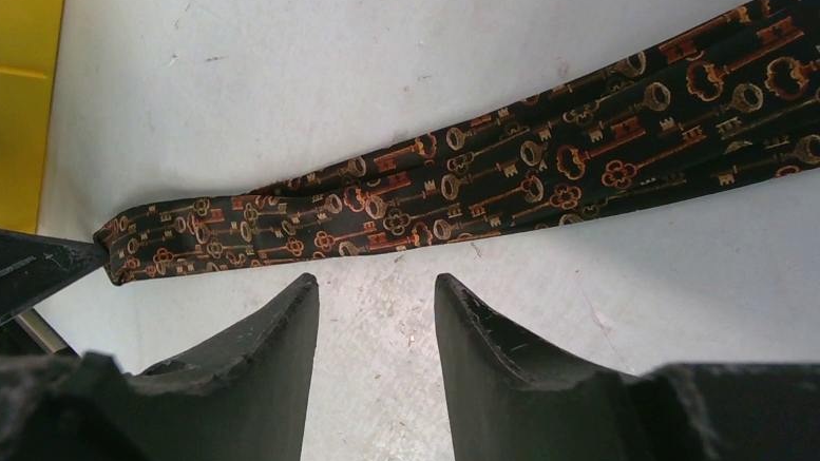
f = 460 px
how much further forward from the gripper tips to the fabric at (687, 122)
(A) 1 cm (B) 7 cm (C) 2 cm (D) 4 cm
D
Ignoring left-right and up-down, how far ahead of the fingers along the gripper's pointing direction is the yellow bin at (1, 7)?
(A) 10 cm (B) 6 cm (C) 35 cm (D) 19 cm
D
Which side of the fingers is the fabric at (687, 122) on, and how far over?
(A) right 10 cm (B) left 10 cm
A
